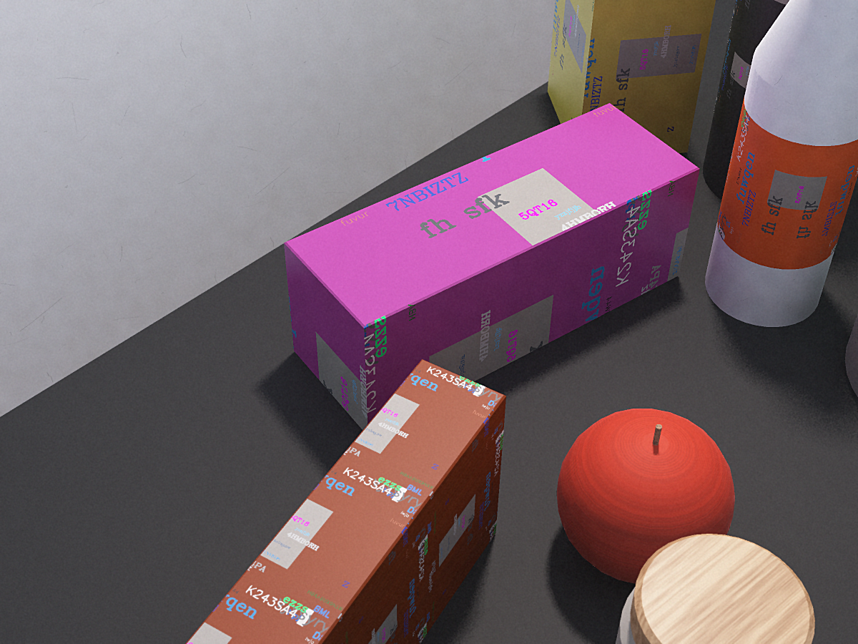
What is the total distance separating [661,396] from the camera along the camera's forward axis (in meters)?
0.623

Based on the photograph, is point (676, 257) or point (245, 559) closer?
point (245, 559)

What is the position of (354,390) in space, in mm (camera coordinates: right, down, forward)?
(-35, 32, 592)

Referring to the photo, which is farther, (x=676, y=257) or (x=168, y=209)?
(x=168, y=209)

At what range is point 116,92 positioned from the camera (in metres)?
1.037

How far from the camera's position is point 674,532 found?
502 millimetres

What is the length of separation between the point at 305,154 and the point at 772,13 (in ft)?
2.220

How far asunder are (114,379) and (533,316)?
0.684ft

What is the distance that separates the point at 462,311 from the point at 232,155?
63.8 cm

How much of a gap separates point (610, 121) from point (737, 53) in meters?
0.080

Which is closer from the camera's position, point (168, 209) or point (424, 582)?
point (424, 582)

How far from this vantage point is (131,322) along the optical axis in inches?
46.84

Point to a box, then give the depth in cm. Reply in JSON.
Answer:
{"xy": [489, 258], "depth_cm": 58.3}

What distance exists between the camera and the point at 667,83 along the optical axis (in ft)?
2.375

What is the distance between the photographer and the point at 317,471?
587 millimetres

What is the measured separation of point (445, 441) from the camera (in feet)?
1.582

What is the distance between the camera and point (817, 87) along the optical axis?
0.559 meters

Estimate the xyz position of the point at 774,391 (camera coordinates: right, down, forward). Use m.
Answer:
(0.169, 0.034, 0.625)
